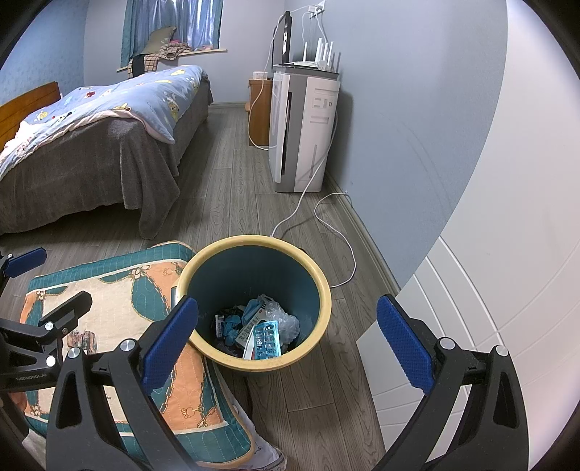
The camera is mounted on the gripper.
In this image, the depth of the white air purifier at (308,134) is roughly 89cm.
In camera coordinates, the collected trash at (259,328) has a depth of 45cm.
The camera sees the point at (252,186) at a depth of 110cm.
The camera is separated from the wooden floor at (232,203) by 98cm.
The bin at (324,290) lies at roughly 37cm from the camera.
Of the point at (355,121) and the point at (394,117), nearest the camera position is the point at (394,117).
